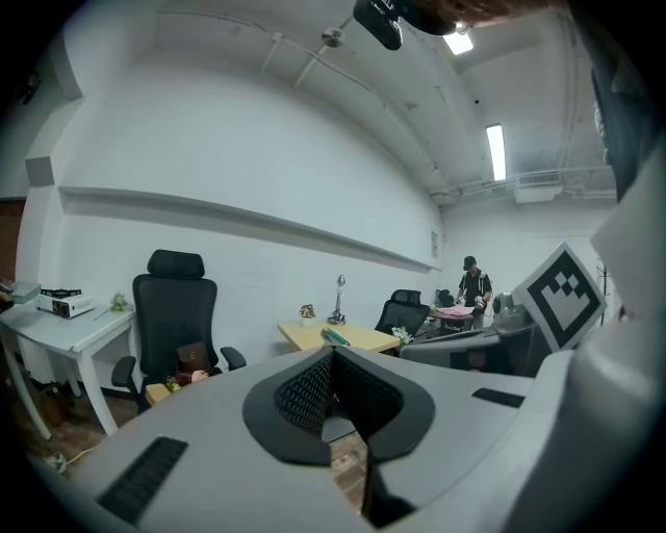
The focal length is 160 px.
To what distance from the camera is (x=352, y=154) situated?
158.7 centimetres

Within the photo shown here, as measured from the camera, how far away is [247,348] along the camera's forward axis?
3.477 feet

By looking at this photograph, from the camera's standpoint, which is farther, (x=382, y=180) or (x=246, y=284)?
(x=382, y=180)

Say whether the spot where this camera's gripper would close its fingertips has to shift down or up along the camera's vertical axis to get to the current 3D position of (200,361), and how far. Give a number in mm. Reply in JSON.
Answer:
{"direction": "down", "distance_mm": 490}

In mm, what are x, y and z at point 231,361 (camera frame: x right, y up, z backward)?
(-496, -464, -624)

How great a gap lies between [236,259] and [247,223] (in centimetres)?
28.7

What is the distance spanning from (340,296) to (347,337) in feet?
1.345

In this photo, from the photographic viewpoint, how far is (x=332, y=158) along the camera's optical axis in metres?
1.410

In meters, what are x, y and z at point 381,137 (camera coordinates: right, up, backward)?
(0.728, 1.935, -1.893)

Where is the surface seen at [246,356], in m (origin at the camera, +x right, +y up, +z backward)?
(-0.681, -0.704, -1.049)

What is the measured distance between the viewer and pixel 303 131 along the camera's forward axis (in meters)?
1.203

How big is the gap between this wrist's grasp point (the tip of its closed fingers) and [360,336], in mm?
924

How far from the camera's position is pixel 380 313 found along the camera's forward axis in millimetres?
2023

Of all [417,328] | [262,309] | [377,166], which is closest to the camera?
[262,309]

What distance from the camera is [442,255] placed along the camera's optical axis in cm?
338.7

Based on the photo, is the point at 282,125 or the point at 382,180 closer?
the point at 282,125

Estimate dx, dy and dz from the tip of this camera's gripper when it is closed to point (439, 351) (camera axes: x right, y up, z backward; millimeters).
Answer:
(87, -21, -3)

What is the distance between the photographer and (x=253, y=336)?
109.5cm

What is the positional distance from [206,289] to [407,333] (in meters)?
1.611

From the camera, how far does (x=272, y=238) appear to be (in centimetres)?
120.6

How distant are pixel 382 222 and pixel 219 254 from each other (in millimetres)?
1747

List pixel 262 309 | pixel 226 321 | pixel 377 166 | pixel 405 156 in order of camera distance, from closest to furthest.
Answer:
pixel 226 321
pixel 262 309
pixel 377 166
pixel 405 156

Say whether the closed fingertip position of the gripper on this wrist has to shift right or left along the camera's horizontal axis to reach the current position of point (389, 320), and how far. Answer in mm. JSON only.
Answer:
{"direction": "right", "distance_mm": 595}

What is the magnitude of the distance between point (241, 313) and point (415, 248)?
8.400 ft

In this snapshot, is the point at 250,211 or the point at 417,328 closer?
the point at 250,211

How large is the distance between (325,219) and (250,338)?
3.839 ft

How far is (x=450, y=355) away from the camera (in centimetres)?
10.6
